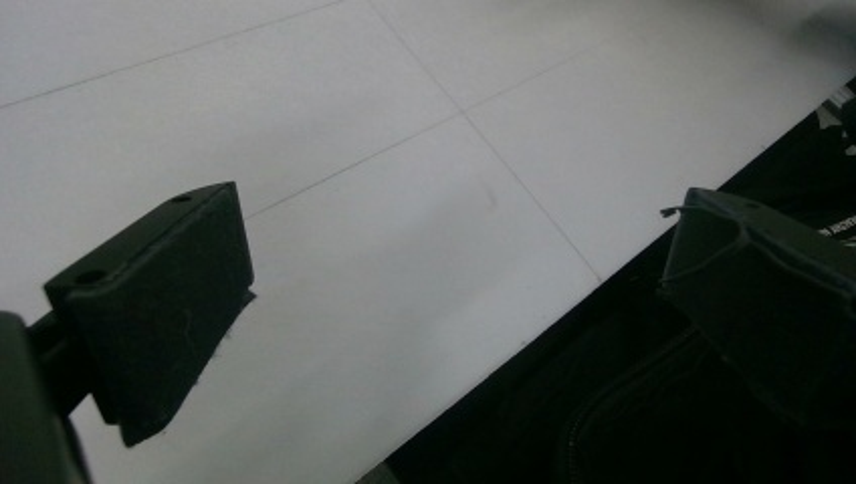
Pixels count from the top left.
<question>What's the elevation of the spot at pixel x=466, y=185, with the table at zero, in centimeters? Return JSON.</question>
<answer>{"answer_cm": 0.0}</answer>
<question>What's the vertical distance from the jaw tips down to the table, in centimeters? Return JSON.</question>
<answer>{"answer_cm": 7.7}</answer>
